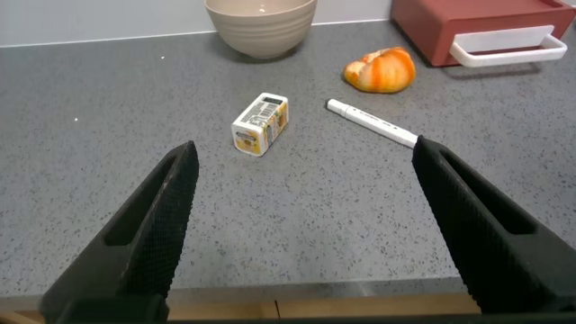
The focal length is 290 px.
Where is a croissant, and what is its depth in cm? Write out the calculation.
Position in the image: (382, 73)
Opposite edges: (350, 82), (412, 63)
Apparent size = √((412 − 350)² + (82 − 63)²) = 65 px
Actual size ≈ 9.2 cm
Distance = focal length × actual size / apparent size = 290 × 9.2 / 65 = 41.0 cm
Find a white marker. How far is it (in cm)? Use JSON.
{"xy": [348, 112], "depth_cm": 39.5}
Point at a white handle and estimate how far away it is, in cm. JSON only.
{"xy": [533, 36], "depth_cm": 44.4}
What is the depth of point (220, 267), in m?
0.267
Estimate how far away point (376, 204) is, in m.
0.304
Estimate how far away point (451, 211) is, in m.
0.093
